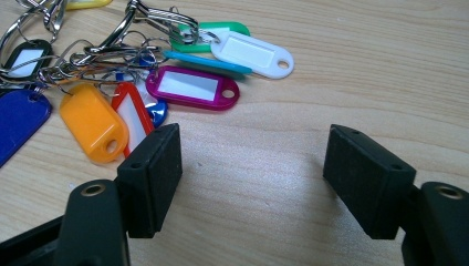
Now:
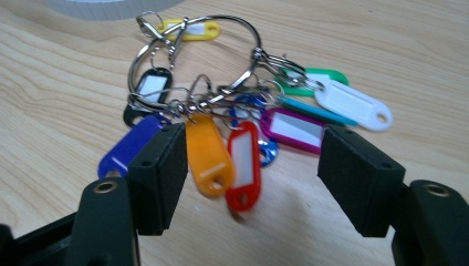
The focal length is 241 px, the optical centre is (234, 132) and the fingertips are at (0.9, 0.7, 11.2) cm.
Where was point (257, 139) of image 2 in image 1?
[141, 101]
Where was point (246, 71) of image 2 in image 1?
[118, 26]
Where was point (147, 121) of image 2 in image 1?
[11, 97]
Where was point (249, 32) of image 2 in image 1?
out of view
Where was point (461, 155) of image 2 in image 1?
[363, 92]
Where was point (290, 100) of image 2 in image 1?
[180, 55]
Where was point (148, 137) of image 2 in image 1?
[12, 115]
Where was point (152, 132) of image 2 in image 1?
[17, 109]
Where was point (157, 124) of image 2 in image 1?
[27, 100]
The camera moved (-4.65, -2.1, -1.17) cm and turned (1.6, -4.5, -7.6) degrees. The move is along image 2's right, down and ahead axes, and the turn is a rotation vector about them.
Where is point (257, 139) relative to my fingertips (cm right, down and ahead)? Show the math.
In image 1: (141, 101)
Lens distortion: small
Without the rotation = (141, 101) rotated by (-1.6, 4.5, 7.6) degrees = (167, 98)
Parallax in x = 167 − 257 = -90 px
Pixels from centre = 167 − 234 = -67 px
Depth = (focal length × move right − pixels from centre × move ahead) ÷ parallax = (241 × (-4.65) − (-67) × (-1.17)) ÷ (-90) = (-1120.65 − 78.39) ÷ (-90) = -1199.04 ÷ (-90) = 13.3 cm
Right of the camera = (x − centre x) × depth ÷ focal length = (257 − 234) × 13.3 ÷ 241 = 1.3 cm
Down from the camera = (y − centre y) × depth ÷ focal length = (139 − 132) × 13.3 ÷ 241 = 0.4 cm
Offset = (right, down, depth) − fingertips = (1.3, 0.4, 13.3) − (0.9, 0.7, 11.2) = (0.4, -0.3, 2.1) cm
Would closing now pinch that exact spot? no
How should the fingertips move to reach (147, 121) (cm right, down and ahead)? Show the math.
In image 1: (11, 97)
Lens distortion: small
Without the rotation = (11, 97) rotated by (-1.6, 4.5, 7.6) degrees = (50, 80)
Parallax in x = 50 − 147 = -97 px
Pixels from centre = 50 − 234 = -184 px
Depth = (focal length × move right − pixels from centre × move ahead) ÷ parallax = (241 × (-4.65) − (-184) × (-1.17)) ÷ (-97) = (-1120.65 − 215.28) ÷ (-97) = -1335.93 ÷ (-97) = 13.8 cm
Right of the camera = (x − centre x) × depth ÷ focal length = (147 − 234) × 13.8 ÷ 241 = -5.0 cm
Down from the camera = (y − centre y) × depth ÷ focal length = (121 − 132) × 13.8 ÷ 241 = -0.6 cm
Offset = (right, down, depth) − fingertips = (-5.0, -0.6, 13.8) − (0.9, 0.7, 11.2) = (-5.9, -1.3, 2.6) cm
Would closing now pinch that exact spot? no
